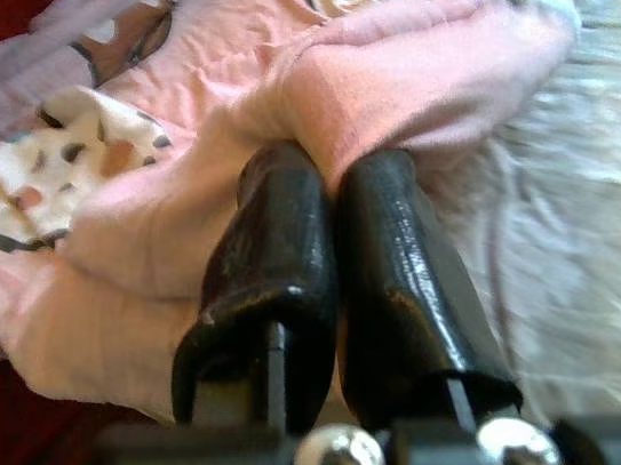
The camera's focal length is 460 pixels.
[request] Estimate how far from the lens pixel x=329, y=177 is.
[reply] 74 millimetres
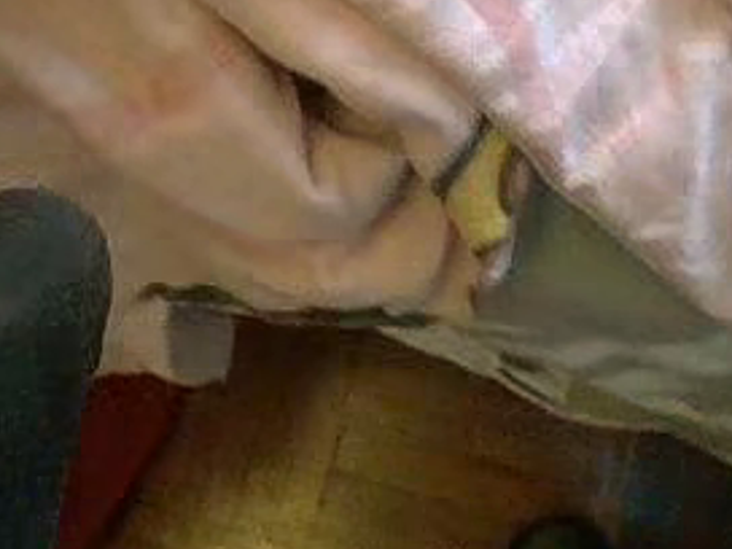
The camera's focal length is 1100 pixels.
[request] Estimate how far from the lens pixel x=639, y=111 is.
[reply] 223 millimetres
